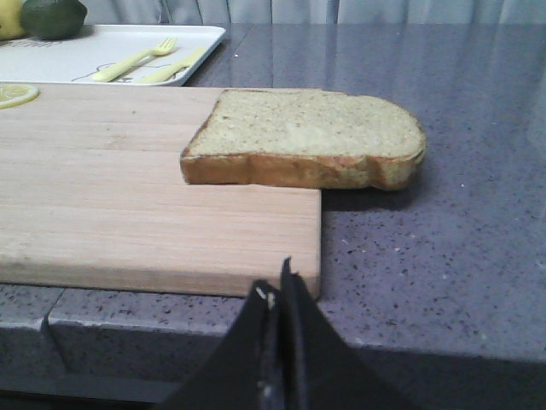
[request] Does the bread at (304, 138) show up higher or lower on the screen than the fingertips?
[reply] higher
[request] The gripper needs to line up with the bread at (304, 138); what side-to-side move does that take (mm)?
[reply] right 17 mm
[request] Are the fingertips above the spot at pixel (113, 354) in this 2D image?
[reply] yes
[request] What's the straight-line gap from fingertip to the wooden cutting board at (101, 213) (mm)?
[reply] 144 mm
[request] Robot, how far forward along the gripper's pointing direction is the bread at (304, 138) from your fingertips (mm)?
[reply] 154 mm
